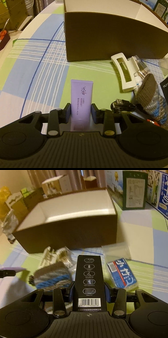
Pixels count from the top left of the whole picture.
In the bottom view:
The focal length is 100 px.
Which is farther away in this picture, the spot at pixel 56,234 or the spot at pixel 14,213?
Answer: The spot at pixel 14,213
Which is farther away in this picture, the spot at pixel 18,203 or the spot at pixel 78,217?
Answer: The spot at pixel 18,203
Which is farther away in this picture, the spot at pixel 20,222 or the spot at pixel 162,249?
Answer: The spot at pixel 20,222
